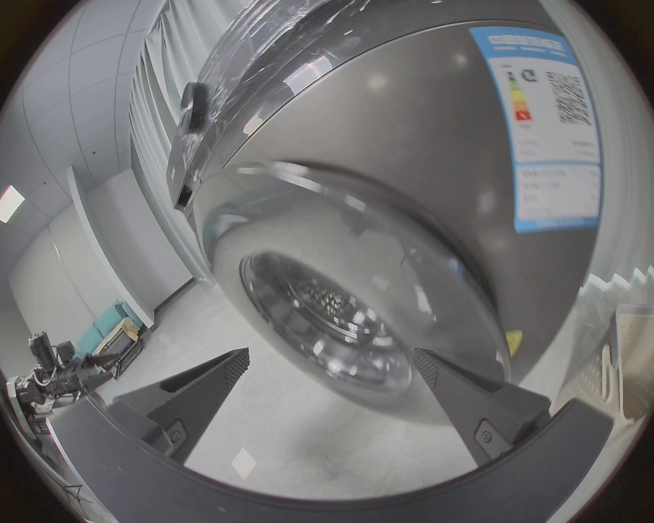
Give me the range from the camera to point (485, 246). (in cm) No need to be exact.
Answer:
Approx. 9 cm
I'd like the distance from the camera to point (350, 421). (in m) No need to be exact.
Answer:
Approx. 0.46 m
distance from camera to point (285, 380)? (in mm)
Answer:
Approx. 702 mm
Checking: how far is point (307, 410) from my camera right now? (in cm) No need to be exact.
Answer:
Approx. 55 cm
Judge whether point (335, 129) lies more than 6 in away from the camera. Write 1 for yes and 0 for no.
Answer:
0
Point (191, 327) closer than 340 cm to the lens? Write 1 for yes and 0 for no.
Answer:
1
